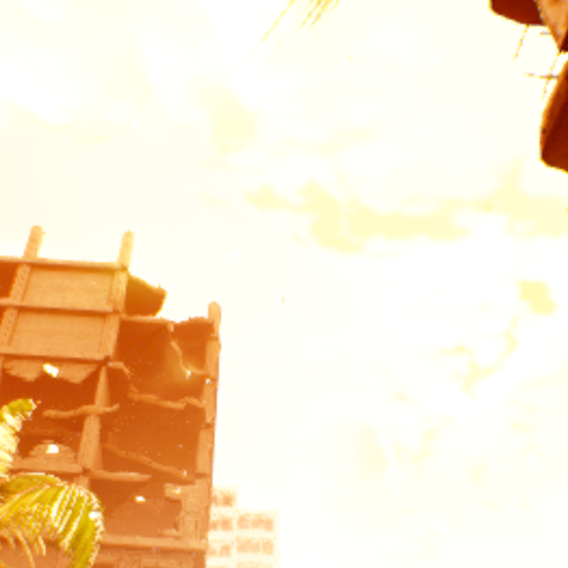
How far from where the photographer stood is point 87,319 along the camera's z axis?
34037 mm

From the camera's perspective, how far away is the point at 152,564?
2500 centimetres

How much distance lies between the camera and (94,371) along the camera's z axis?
104 ft

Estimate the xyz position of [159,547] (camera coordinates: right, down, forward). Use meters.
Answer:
(-4.95, 10.37, 25.32)

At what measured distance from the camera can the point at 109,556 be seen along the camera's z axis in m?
25.0

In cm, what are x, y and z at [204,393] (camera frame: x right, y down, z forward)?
(-450, 622, 3735)

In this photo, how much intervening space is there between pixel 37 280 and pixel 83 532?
2903cm

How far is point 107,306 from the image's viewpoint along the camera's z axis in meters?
34.3

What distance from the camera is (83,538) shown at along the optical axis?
8.55 m

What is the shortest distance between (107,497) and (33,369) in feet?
23.5

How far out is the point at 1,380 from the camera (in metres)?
31.0

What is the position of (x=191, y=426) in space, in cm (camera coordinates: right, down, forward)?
(-500, 765, 3552)

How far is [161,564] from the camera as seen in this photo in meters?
25.0

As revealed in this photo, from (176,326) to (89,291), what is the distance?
578 centimetres

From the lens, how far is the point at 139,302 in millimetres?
37972
